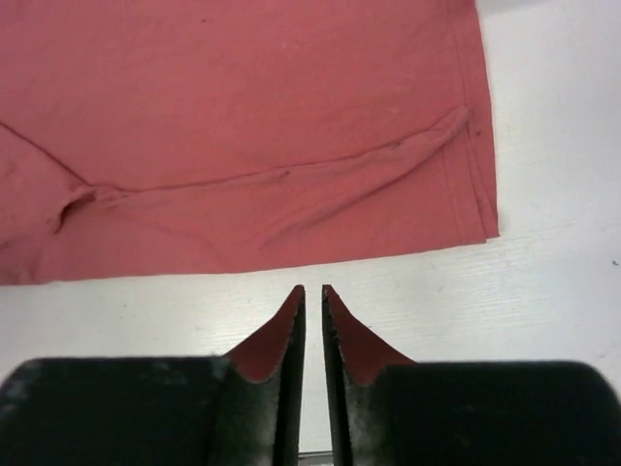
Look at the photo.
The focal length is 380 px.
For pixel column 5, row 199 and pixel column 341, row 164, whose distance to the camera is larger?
pixel column 5, row 199
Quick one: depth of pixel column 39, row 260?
45 cm
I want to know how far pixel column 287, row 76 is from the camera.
37 cm
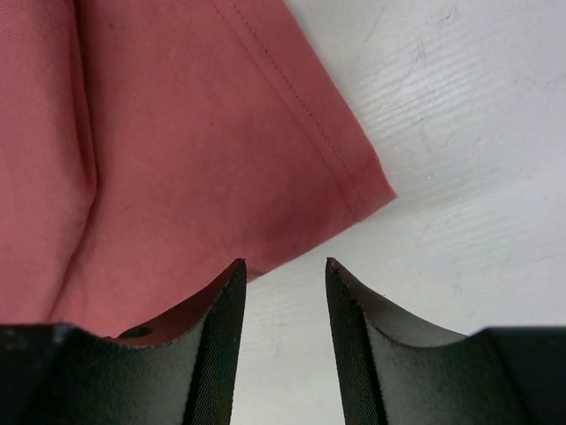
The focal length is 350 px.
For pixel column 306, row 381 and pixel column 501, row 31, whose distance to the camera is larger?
pixel column 306, row 381
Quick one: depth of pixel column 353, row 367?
9 cm
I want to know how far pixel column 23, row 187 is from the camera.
14 cm
